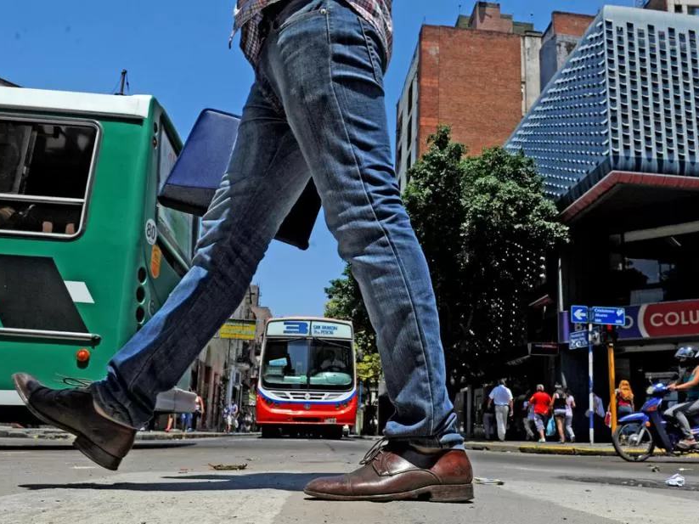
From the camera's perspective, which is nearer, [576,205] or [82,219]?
[82,219]

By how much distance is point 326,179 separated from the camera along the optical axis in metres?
2.30

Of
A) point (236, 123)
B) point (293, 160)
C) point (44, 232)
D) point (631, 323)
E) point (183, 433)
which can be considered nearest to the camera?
point (293, 160)

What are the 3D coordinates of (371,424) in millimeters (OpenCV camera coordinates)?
(1525, 11231, 51697)

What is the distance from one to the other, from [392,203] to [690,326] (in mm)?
20903

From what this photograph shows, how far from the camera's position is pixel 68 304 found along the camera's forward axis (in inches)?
248

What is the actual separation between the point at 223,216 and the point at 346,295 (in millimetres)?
27121

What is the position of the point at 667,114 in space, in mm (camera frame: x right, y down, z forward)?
(9317, -4336, 22081)

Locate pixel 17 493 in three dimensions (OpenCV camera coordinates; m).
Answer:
(-1.02, 0.71, 2.27)

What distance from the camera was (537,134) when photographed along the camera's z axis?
91.0 feet

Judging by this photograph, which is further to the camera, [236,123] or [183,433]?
[183,433]

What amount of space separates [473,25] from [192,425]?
35477 mm

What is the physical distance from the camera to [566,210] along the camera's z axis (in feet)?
79.6

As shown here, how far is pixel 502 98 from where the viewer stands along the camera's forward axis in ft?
158

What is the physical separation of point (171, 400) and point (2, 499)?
583 centimetres

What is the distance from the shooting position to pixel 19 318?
19.9 ft

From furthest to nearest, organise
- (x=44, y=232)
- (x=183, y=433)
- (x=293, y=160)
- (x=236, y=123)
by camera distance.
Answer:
(x=183, y=433) → (x=44, y=232) → (x=236, y=123) → (x=293, y=160)

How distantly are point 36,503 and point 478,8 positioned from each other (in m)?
55.8

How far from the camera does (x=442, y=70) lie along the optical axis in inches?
1892

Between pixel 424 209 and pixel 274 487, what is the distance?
2276cm

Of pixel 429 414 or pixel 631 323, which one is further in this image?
pixel 631 323

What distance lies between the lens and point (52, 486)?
250 centimetres

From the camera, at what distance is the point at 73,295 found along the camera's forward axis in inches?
250
